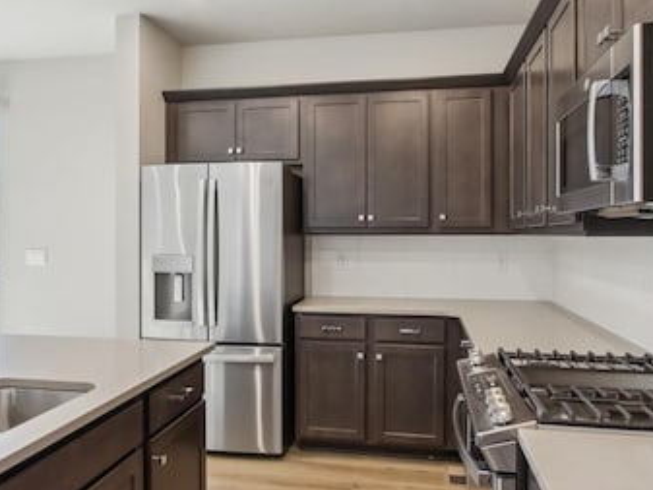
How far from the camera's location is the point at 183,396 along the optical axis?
6.66 feet

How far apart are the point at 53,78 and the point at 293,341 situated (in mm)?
2926

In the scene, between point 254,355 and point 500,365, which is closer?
point 500,365

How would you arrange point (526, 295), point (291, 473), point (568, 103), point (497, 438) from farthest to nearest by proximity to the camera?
point (526, 295)
point (291, 473)
point (568, 103)
point (497, 438)

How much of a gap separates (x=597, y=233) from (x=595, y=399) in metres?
0.68

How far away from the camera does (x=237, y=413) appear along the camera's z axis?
3.44 m

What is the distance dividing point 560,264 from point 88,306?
11.5ft

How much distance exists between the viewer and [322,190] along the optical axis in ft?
12.4

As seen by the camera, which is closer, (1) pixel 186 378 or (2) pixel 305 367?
(1) pixel 186 378

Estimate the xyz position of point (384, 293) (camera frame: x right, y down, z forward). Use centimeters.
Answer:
(40, 34, 404)

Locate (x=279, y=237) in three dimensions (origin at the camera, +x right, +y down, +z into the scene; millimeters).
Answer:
(-288, -48, 3403)

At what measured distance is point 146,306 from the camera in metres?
3.48

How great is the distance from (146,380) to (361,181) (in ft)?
7.62

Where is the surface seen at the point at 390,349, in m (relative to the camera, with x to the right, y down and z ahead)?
(0.38, 0.63, 3.45)

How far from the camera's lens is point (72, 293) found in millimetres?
4444

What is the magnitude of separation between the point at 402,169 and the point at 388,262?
0.70 meters

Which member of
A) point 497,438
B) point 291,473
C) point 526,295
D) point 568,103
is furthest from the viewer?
point 526,295

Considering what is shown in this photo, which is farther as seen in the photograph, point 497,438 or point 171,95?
point 171,95

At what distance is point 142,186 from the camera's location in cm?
351

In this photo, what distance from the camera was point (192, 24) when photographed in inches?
145

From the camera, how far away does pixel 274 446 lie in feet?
11.2

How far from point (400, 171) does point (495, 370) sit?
2080 mm

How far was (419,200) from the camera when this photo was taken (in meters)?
3.71
